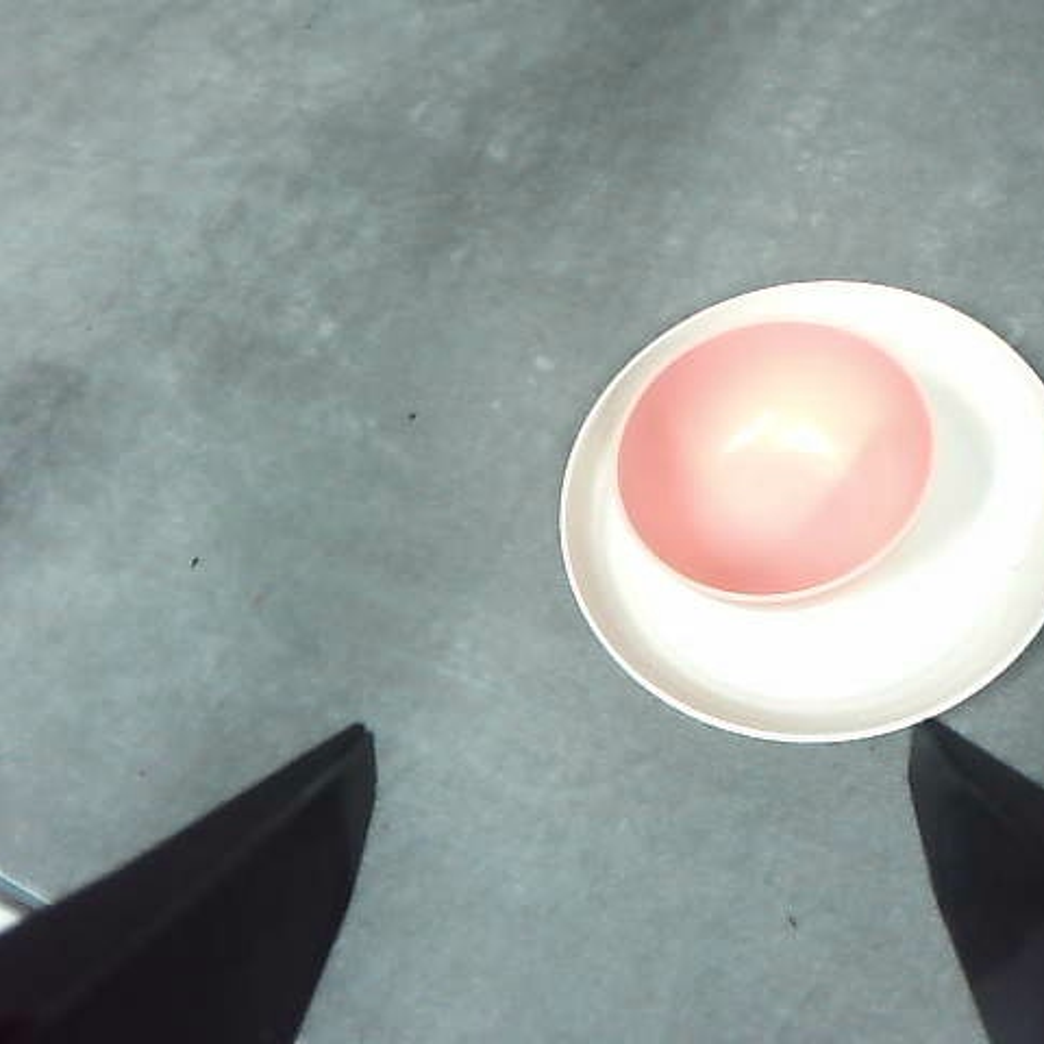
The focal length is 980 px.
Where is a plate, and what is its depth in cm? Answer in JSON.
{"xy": [951, 629], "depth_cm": 37.3}
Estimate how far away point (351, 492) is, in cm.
46.3
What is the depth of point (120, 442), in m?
0.506
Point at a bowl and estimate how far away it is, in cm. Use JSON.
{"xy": [777, 460], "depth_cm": 42.7}
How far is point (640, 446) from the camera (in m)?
0.391
